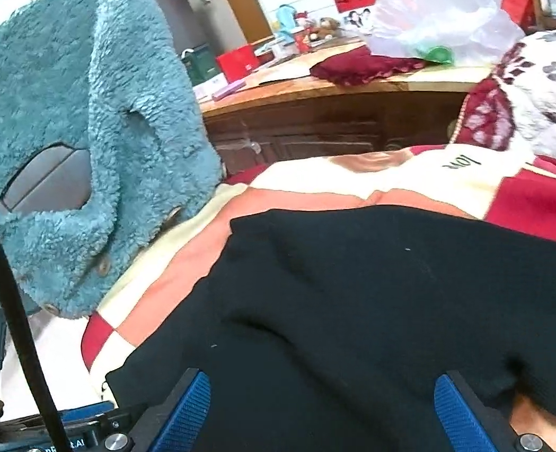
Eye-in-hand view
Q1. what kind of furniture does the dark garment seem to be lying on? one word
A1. Bed

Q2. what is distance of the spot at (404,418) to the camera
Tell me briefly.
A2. I'd say 0.128 m.

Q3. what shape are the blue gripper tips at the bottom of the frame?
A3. Elongated with rounded ends

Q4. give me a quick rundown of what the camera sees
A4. A dark piece of clothing is spread over a red, orange and cream patterned cover, with a fluffy blue fabric item at the left. Behind it is a cluttered wooden surface with a translucent plastic bag and assorted small items. Blue gripper tips show at the bottom edge.

